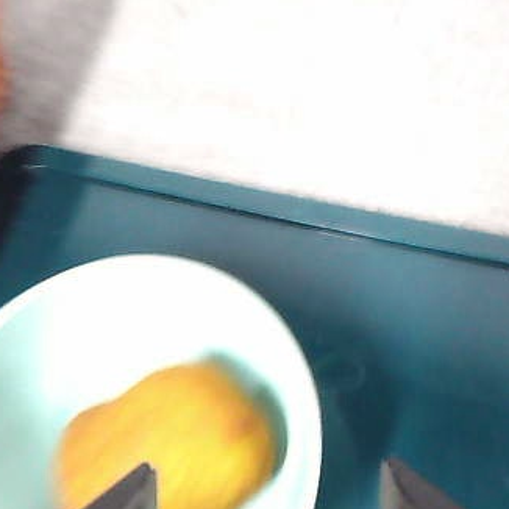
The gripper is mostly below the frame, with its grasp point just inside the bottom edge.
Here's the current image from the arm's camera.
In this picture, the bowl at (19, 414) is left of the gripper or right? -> left
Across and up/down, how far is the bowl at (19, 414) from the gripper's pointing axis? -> 0.084 m left / 0.046 m down
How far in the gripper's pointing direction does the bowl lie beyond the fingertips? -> 0.108 m
